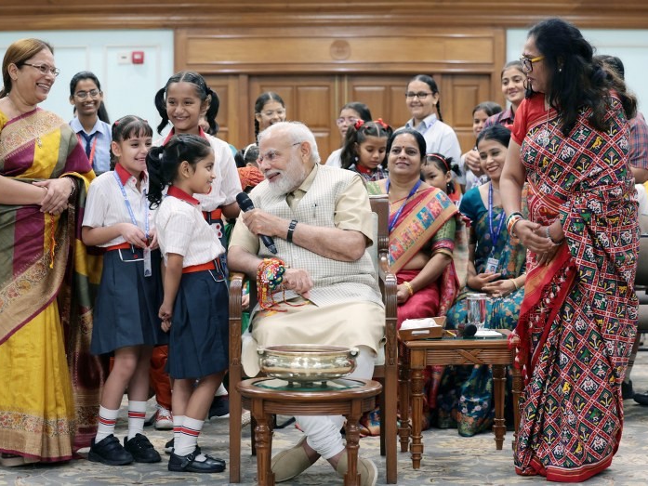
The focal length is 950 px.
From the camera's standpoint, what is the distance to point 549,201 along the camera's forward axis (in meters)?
3.48

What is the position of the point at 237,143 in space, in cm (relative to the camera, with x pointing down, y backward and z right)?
(-100, -958, -87)

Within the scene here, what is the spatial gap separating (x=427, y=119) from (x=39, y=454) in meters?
3.51

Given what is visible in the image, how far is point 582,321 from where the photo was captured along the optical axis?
11.3 ft

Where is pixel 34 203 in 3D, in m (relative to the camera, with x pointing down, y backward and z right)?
(-0.15, -3.69, -1.12)

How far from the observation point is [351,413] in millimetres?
2980

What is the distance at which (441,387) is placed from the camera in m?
4.49

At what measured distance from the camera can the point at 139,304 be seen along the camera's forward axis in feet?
12.3

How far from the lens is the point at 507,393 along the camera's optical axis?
4.41 metres

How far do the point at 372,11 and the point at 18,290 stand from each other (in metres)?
6.32

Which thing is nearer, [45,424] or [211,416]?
[45,424]

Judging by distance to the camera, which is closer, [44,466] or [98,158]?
[44,466]

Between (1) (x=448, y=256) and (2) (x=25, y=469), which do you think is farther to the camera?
(1) (x=448, y=256)

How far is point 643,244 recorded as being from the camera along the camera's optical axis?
4828 mm

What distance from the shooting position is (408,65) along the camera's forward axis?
368 inches

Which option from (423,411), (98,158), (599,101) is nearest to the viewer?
(599,101)

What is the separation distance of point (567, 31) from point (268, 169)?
1.21 meters

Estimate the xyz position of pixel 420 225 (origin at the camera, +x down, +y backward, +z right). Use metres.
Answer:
(-0.08, -4.42, 0.45)

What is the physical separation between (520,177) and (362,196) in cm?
61

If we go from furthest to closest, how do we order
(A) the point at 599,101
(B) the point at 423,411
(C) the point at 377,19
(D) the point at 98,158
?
(C) the point at 377,19
(D) the point at 98,158
(B) the point at 423,411
(A) the point at 599,101

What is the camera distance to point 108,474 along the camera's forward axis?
11.7 feet

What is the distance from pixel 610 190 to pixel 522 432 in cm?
95

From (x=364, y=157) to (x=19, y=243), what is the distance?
1915 mm
